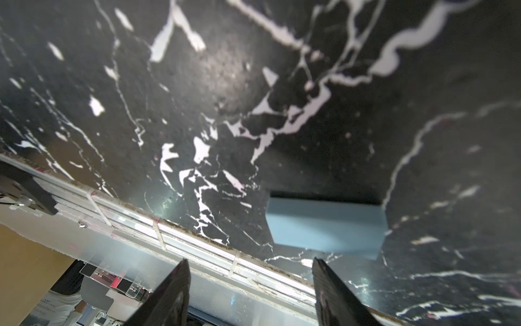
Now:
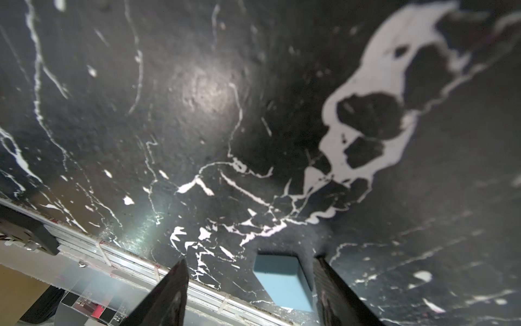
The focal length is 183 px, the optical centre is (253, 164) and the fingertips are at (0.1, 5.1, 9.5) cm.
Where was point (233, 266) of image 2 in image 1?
[243, 205]
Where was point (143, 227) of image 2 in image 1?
[126, 156]
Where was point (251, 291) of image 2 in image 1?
[267, 243]
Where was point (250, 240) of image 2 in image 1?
[266, 149]
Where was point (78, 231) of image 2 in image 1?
[67, 181]
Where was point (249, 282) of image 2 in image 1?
[264, 230]
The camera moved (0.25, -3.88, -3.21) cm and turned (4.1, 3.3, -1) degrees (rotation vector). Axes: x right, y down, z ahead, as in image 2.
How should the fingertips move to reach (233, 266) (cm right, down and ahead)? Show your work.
Match in image 1: (243, 205)
Lens distortion: small, but non-square pixels can throw off triangulation
Estimated depth: about 12.5 cm
Right of the camera: about -1.4 cm
Down from the camera: about 6.5 cm
Offset = (right, down, depth) - fingertips = (-1.4, 6.5, 12.5) - (0.1, 5.1, 9.5) = (-1.5, 1.4, 3.0) cm
Is that point where the fingertips would close? no
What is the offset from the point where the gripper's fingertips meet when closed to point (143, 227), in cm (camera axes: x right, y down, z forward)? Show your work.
Match in image 1: (126, 156)
Lens distortion: small
Corrected for the turn = (126, 156) rotated by (-4.1, -3.3, 1) degrees = (110, 167)
Parallax in y = 167 - 227 = -60 px
Pixels from centre = 167 - 164 = 3 px
Depth = (focal length * move down - pixels from centre * move ahead) / parallax = (183 * (-3.88) - 3 * (-3.21)) / (-60) = (-710.04 - (-9.63)) / (-60) = -700.41 / (-60) = 11.7 cm
Right of the camera: about -7.1 cm
Down from the camera: about 3.7 cm
Offset = (right, down, depth) - fingertips = (-7.1, 3.7, 11.7) - (0.1, 5.1, 9.5) = (-7.2, -1.4, 2.2) cm
Is that point where the fingertips would close? no
